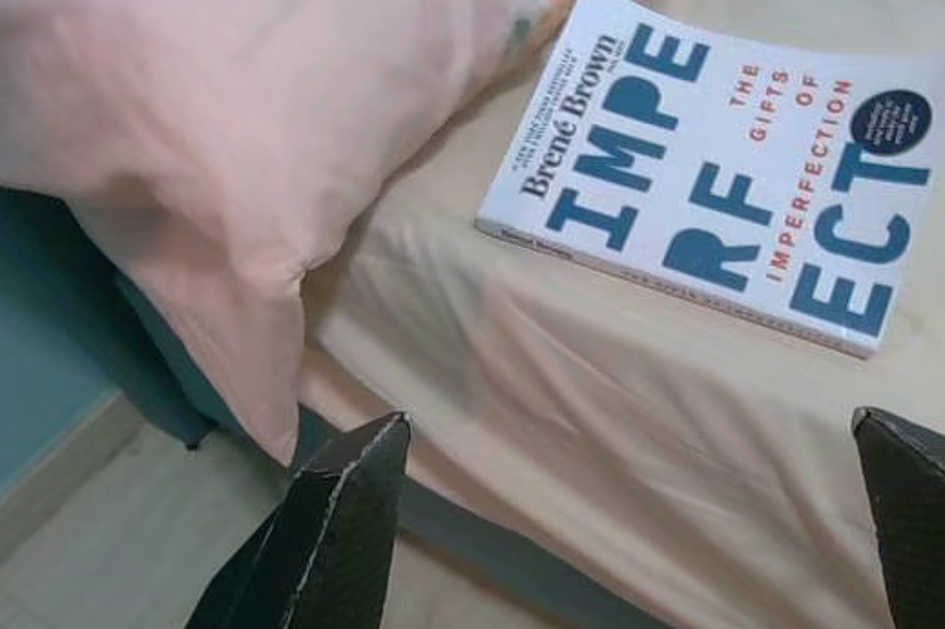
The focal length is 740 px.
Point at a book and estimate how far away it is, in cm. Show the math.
Location: (726, 159)
Opposite edges: (537, 84), (921, 212)
Span in pixels = sqrt((921 - 537)^2 + (212 - 84)^2) = 405 px
Real span ≈ 19.3 cm
Distance from the camera = focal length * real span / span in pixels = 740 * 19.3 / 405 = 35.3 cm
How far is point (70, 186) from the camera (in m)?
0.331
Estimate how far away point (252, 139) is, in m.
0.282
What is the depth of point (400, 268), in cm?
36.6
